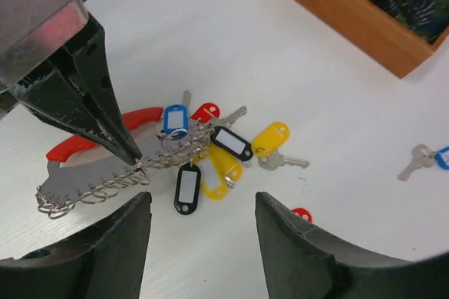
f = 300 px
If the photo were rotated a quarter turn counterclockwise, would the red plastic handle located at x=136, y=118 end up nearer the top or bottom? Return JSON.
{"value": "bottom"}
If a wipe transition reveals the image starting from the right edge, is the gripper revealed before or after the blue-tagged key located at x=443, y=156? Return JSON.
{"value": "after"}
In the horizontal range covered by the yellow tag located at x=212, y=185 and the blue-tagged key located at x=443, y=156, is the yellow tag located at x=212, y=185 at the left or right end? Return JSON.
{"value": "left"}
In a left-right flipped copy of this picture, which side would the red-tagged key located at x=208, y=110 be on relative to the red plastic handle, right or left? Return JSON.
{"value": "left"}
